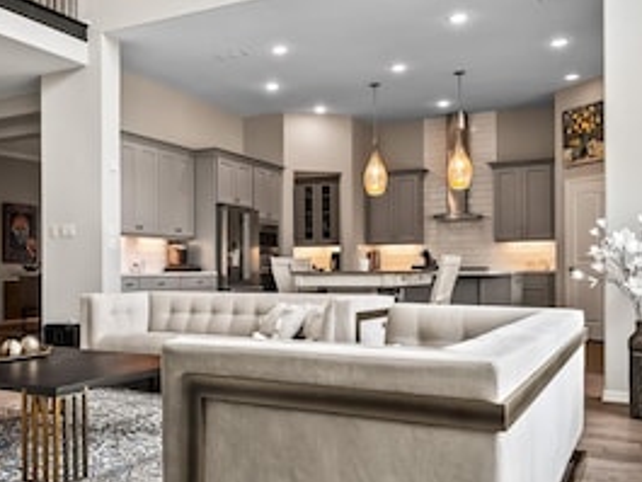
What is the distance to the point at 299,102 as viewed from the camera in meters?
10.2

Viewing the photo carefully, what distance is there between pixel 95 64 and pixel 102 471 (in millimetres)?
4845

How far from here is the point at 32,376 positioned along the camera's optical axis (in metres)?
3.11

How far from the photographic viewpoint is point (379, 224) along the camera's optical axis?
11.3 meters

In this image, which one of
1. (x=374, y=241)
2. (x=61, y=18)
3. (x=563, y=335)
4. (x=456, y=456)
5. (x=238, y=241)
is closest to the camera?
(x=456, y=456)

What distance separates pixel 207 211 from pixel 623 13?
16.6ft

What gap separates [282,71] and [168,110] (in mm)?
1563

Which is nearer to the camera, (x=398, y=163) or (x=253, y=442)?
(x=253, y=442)

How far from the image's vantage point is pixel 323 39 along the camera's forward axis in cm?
740

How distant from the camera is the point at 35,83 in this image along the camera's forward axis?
7.46m

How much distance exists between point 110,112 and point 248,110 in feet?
12.5

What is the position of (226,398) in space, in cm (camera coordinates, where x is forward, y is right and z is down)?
(178, -25, 40)

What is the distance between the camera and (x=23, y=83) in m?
7.43

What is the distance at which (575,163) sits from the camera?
9896mm

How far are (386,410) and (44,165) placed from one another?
6.33m

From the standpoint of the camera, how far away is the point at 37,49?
6.28m

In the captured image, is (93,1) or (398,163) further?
(398,163)

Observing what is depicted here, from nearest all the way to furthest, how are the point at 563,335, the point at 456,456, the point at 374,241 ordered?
the point at 456,456 → the point at 563,335 → the point at 374,241

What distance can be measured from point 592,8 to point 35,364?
19.4 ft

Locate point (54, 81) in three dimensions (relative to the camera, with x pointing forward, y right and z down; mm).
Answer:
(7004, -2737, -1639)

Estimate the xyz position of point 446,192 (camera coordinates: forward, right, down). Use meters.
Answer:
(11.15, 1.74, -0.69)

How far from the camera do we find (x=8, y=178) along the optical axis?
11.8m

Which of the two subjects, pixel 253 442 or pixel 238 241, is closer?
pixel 253 442
